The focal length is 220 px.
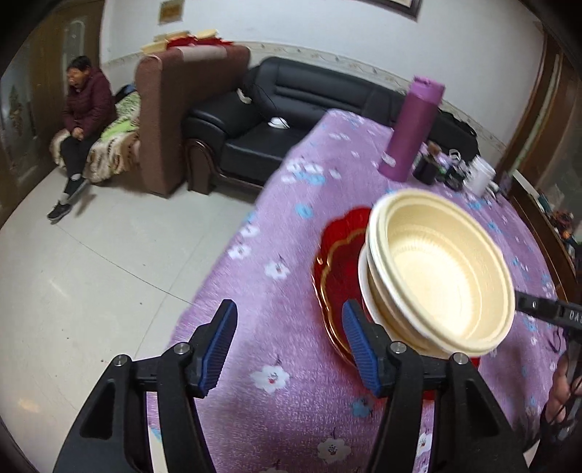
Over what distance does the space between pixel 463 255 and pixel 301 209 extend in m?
0.192

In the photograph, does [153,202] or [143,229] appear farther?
[153,202]

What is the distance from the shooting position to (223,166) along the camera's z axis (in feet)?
3.857

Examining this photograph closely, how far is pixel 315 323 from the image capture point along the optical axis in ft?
0.581

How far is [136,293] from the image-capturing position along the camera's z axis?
0.872 m

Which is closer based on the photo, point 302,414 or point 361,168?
point 302,414

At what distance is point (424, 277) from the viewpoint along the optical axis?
0.583 ft

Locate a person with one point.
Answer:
(82, 120)

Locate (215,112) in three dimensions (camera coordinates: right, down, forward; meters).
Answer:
(-0.421, -0.744, 1.050)

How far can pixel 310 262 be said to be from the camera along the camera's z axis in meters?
0.216

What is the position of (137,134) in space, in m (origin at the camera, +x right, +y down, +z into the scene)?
(-0.951, -0.685, 1.023)

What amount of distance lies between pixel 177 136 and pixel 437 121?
1754mm

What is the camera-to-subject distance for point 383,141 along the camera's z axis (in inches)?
21.64

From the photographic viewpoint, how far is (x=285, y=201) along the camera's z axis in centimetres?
27.2

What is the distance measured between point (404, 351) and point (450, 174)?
0.583m

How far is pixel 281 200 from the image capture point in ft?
0.895

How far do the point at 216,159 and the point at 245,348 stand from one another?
123.9 cm

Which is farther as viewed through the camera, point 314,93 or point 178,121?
point 314,93
